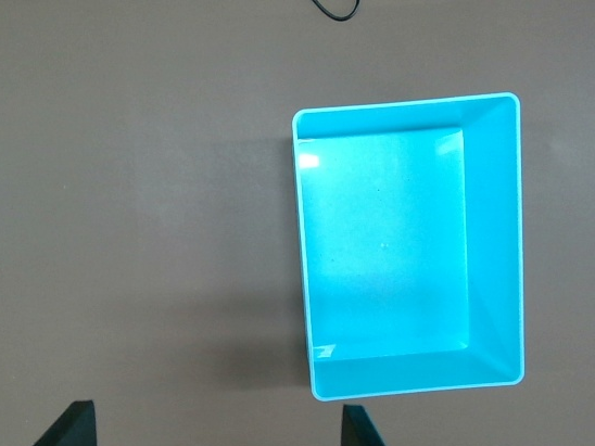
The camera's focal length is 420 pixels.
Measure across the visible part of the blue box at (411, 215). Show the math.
Real size ≈ 32.0 cm
Edges: (404, 102), (424, 390)
Size in pixels = √((424 - 404)² + (390 - 102)²) = 289 px
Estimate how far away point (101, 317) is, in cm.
56.0
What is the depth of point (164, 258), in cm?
55.2
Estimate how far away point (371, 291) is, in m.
0.56
